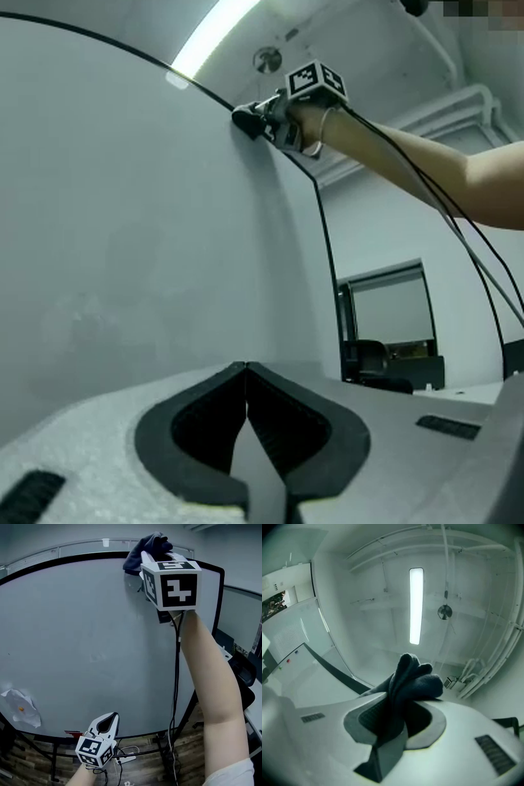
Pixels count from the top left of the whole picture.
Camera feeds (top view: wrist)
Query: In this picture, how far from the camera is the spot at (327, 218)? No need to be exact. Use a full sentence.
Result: Along the camera's viewing axis, the spot at (327, 218) is 216 cm out.
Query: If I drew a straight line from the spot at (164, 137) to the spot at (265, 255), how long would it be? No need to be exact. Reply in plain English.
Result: Straight-line distance, the spot at (164, 137) to the spot at (265, 255): 22 cm.
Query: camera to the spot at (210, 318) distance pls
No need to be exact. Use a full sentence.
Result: The scene depth at the spot at (210, 318) is 19 cm.
